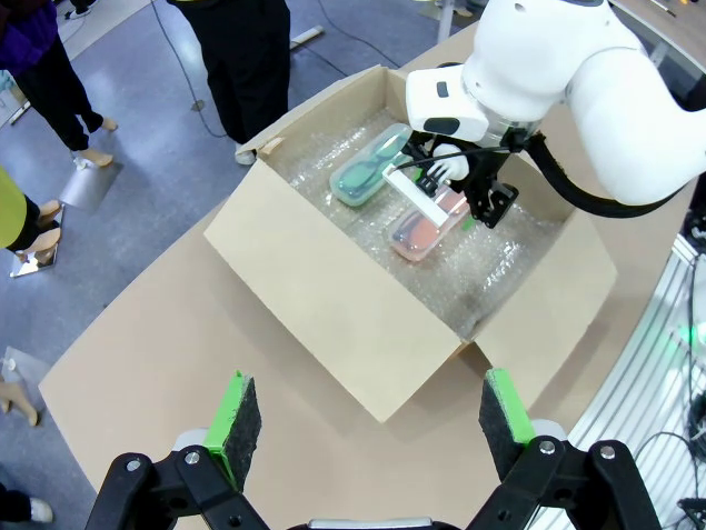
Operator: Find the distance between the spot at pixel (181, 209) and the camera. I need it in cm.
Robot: About 165.9 centimeters.
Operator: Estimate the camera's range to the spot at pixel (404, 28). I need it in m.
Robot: About 2.120 meters.
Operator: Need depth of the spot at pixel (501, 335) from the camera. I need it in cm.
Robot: About 41.1 centimeters.
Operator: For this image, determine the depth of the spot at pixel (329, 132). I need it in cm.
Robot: About 59.2 centimeters.
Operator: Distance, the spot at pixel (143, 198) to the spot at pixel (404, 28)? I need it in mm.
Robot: About 1742 millimeters.
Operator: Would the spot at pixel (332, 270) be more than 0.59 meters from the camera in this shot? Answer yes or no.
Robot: No.
